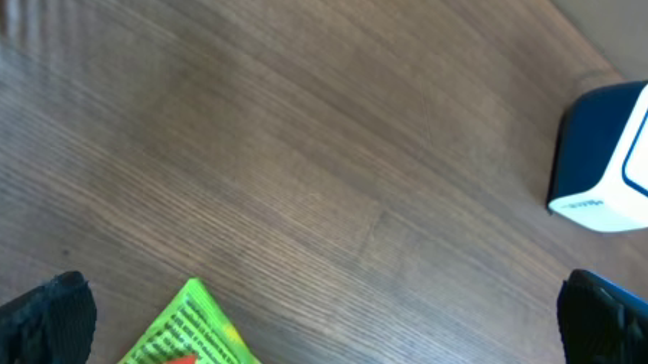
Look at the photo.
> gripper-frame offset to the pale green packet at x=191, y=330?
Left 68 millimeters, down 118 millimeters, forward 94 millimeters.
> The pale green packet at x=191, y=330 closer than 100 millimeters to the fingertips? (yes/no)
No.
